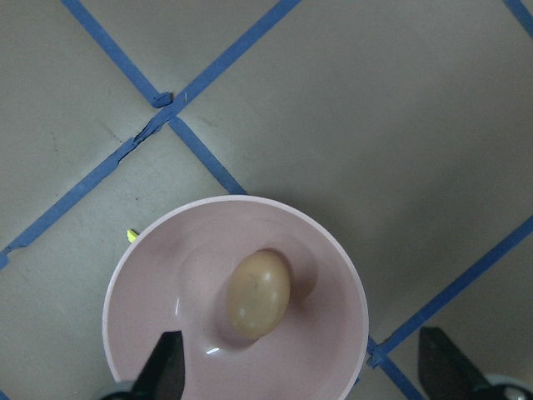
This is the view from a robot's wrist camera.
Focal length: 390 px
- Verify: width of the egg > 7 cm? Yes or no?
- no
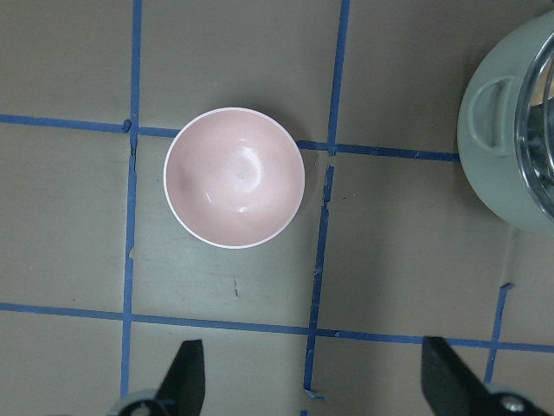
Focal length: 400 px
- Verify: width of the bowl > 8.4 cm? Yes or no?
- yes
